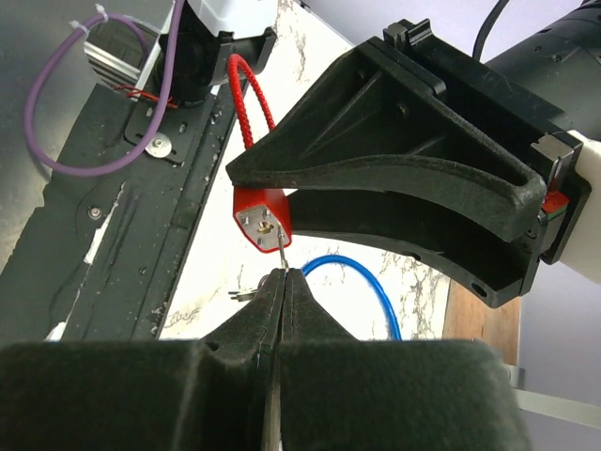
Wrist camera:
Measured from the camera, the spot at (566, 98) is 12.7 cm away.
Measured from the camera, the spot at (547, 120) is 10.8 cm away.
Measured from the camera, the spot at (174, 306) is 39.9 cm away.
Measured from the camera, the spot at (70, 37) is 37.9 cm away.
